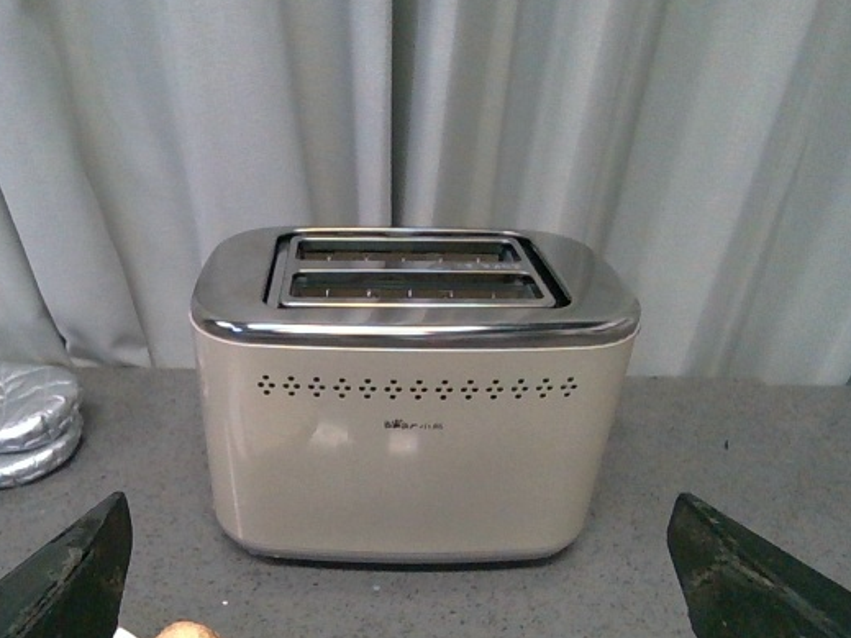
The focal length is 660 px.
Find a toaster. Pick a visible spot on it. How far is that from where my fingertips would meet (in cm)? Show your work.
Where the fingertips would meet: pixel (384, 510), depth ≈ 10.0 cm
Toaster: pixel (410, 387), depth ≈ 34.1 cm
Forward = object depth - fingertip depth = 34.1 - 10.0 = 24.1 cm
Right of the fingertips ≈ 3.2 cm
Down from the fingertips ≈ -1.0 cm
Total distance = √(forward² + right² + down²) = √(24.1² + 3.2² + (-1.0)²) = 24.3 cm
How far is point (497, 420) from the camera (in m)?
0.354
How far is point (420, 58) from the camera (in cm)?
51.4
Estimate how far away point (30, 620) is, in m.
0.071
